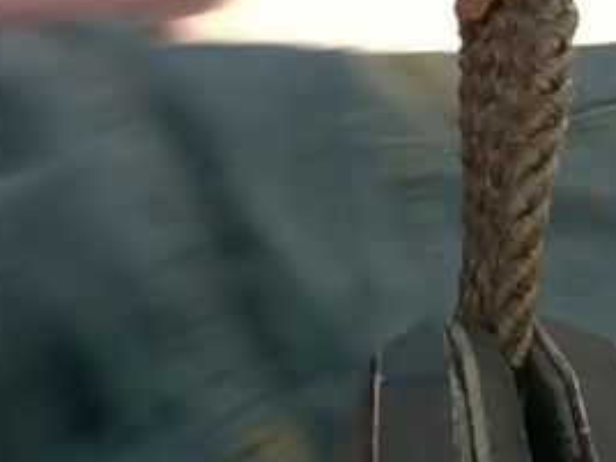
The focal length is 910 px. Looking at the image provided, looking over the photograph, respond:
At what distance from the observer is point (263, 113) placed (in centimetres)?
25.7

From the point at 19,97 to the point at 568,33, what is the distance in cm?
16.2

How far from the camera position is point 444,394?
0.228 feet

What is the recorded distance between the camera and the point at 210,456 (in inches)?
7.29

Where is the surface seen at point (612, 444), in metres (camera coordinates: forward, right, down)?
(0.063, 0.022, 0.016)

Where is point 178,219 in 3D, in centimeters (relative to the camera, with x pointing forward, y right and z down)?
(21.5, -2.9, -0.2)

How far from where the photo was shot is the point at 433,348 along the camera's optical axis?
0.076 meters

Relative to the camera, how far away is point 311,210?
240 mm

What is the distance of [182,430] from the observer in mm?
187

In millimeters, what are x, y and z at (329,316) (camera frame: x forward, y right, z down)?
(215, 5, 20)

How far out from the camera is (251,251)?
0.720 feet

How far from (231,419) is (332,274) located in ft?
0.166

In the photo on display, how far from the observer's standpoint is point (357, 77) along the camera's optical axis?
0.293 m

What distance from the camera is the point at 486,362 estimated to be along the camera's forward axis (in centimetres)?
7.6
